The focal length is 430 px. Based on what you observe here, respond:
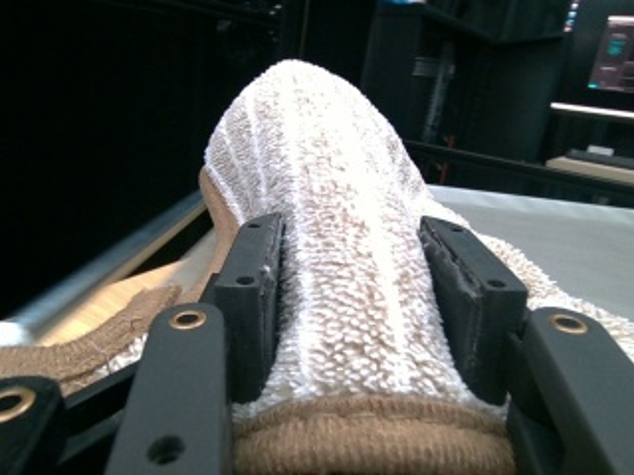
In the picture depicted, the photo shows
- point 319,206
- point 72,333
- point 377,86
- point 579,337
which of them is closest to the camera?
point 579,337

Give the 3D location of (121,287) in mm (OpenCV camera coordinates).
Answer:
(-238, 62, 522)

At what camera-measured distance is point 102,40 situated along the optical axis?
3.373 feet

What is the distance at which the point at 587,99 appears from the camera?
1357 millimetres

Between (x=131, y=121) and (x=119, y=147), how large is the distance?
7.8 centimetres

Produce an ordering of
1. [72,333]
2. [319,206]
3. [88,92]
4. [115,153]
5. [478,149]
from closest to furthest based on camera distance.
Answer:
[319,206] < [72,333] < [88,92] < [115,153] < [478,149]

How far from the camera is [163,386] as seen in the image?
0.056 m

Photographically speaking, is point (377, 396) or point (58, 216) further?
point (58, 216)

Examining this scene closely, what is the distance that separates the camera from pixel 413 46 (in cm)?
144.6

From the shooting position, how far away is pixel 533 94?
1482mm

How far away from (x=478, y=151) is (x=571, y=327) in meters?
1.900

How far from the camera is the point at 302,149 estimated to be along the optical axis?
0.414 ft

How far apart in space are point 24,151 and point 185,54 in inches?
20.94

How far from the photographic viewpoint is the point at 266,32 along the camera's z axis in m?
1.410

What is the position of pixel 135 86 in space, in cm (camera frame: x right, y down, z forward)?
(-48.8, -40.9, 115.2)

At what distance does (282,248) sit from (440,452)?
0.052 meters

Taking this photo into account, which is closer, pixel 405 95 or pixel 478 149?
pixel 405 95

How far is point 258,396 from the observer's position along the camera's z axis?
0.072 metres

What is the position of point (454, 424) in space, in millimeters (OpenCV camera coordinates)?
(21, 29, 66)

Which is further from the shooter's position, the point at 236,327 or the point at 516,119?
the point at 516,119

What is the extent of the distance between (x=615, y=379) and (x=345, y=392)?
0.038 meters

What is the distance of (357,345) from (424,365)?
0.012 metres

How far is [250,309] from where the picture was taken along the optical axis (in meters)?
0.072
